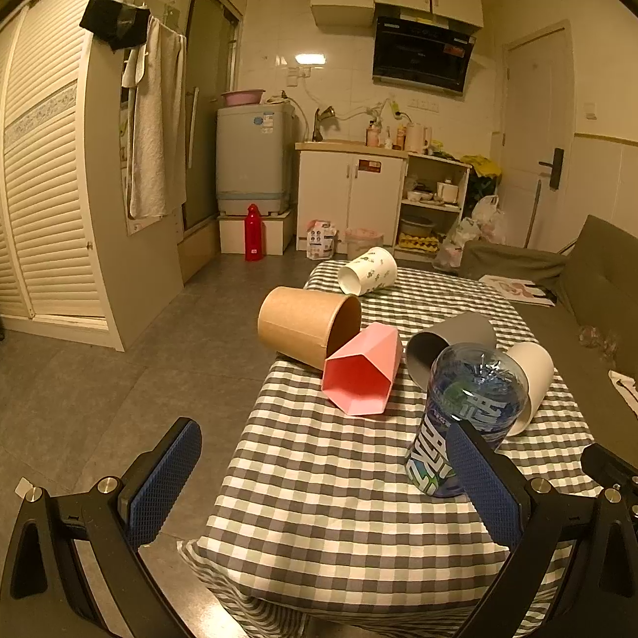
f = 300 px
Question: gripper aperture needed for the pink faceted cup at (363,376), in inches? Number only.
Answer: 2.4

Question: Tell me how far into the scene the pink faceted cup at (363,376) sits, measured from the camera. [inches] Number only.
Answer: 11.7

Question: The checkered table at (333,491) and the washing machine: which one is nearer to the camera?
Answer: checkered table

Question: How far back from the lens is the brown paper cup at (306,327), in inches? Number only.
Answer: 11.3

